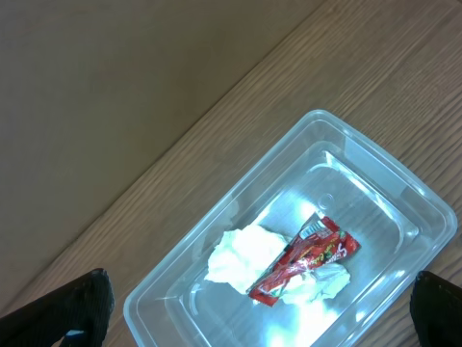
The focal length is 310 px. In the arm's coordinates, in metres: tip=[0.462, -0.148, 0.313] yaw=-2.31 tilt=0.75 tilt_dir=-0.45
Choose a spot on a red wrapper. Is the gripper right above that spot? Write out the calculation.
Red wrapper: pixel (321, 245)
Spot straight below the gripper: (324, 269)
Error right in the image ≈ -0.002 m
Error up in the image ≈ 0.027 m
Image right, in the arm's axes = (cos(yaw), sin(yaw)) = (cos(-2.31), sin(-2.31)) = (-0.674, -0.739)
Image up, in the arm's axes = (-sin(yaw), cos(yaw)) = (0.739, -0.674)
Move = error right · image right + error up · image up = -0.002 · (-0.674, -0.739) + 0.027 · (0.739, -0.674) = (0.021, -0.017) m
Target = tip + move = (0.462, -0.148) + (0.021, -0.017) = (0.483, -0.165) m
Distance to move = √(0.021² + (-0.017)²) = 0.027 m
Lined up (within 0.02 m)? 0.027 ≥ 0.02, so no
